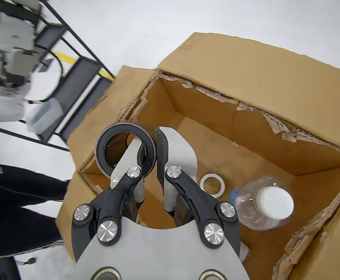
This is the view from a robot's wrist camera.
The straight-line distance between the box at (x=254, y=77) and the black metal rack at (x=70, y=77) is 53 inches.
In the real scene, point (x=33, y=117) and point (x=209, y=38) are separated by 49 inches, point to point.
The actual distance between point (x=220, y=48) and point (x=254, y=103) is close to 4 inches.
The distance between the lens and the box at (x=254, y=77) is 8 inches.
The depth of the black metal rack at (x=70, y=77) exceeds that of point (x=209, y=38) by 34 inches.
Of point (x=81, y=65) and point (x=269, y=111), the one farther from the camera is point (x=81, y=65).
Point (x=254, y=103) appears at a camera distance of 8 inches.
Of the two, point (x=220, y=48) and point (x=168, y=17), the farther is point (x=168, y=17).
